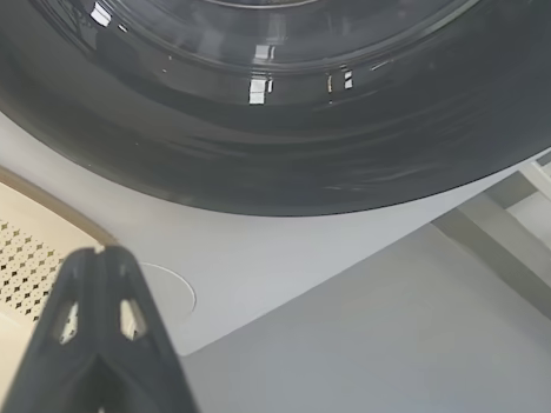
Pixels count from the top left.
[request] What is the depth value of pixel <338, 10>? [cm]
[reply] around 35.3 centimetres
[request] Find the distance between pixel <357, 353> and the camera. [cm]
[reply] around 88.9 centimetres
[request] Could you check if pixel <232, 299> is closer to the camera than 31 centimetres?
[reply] nope
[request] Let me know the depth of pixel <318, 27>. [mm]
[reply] around 358 millimetres
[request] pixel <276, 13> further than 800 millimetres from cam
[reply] nope
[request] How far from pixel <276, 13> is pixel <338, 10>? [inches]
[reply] around 1.4 inches
